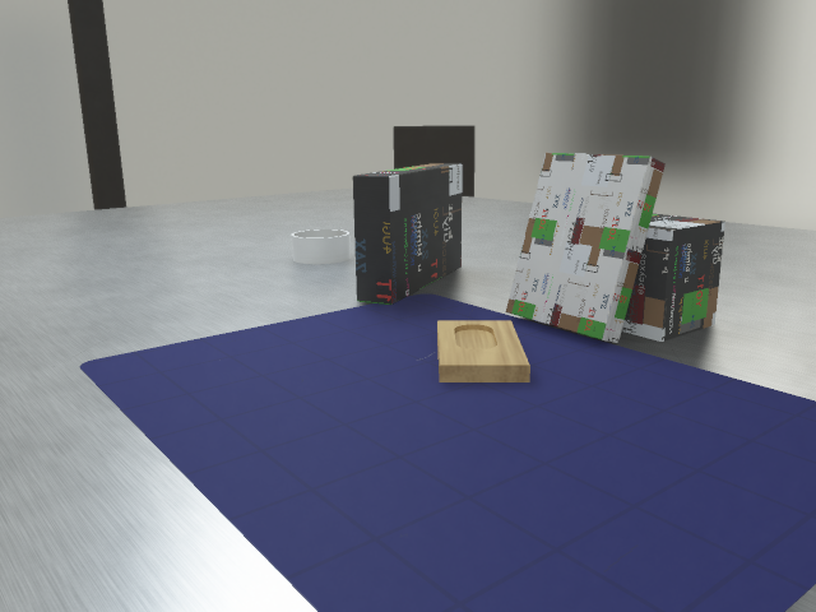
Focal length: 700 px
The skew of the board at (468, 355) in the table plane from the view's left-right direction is 88°.
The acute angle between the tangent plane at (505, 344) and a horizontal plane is 0°.
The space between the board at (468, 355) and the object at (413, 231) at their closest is 8.1 cm.
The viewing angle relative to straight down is 75°.
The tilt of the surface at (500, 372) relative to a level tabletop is 89°.
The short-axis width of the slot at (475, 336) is 2.3 cm.
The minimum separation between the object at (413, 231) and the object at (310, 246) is 8.8 cm.
